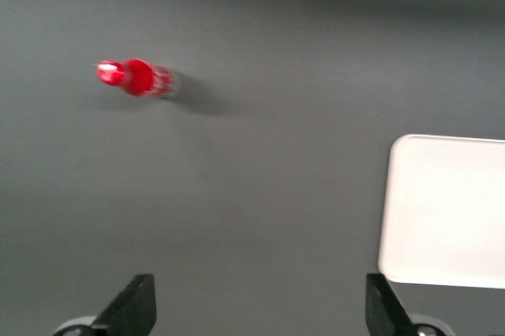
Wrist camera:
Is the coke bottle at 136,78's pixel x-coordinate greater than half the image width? No
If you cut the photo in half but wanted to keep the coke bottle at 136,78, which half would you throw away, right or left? Right
